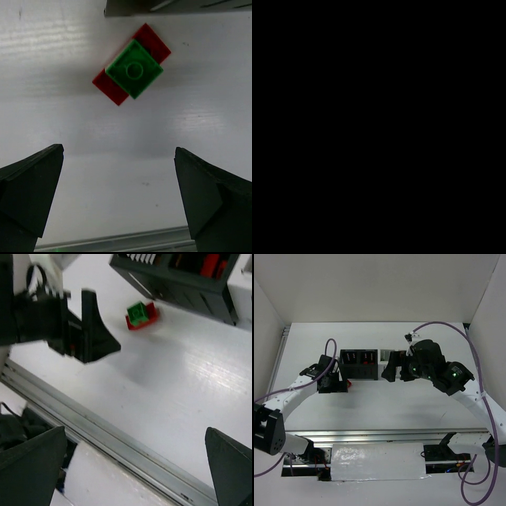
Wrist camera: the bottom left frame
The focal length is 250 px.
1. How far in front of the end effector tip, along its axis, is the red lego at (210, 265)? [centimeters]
31.9 centimeters.
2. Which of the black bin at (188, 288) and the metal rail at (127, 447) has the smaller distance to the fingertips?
The black bin.
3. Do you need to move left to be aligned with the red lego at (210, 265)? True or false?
False.
